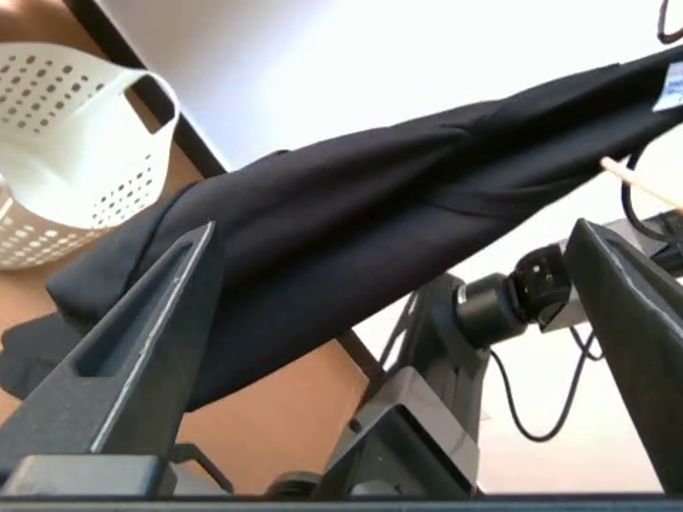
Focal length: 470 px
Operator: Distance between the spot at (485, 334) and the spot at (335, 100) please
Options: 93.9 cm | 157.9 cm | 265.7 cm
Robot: 93.9 cm
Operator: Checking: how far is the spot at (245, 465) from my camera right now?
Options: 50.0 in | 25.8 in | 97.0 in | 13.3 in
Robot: 50.0 in
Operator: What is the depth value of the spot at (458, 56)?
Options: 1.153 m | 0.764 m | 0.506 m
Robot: 1.153 m
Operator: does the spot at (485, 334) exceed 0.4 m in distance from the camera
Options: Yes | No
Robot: Yes
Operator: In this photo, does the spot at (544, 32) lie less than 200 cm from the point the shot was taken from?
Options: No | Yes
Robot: Yes
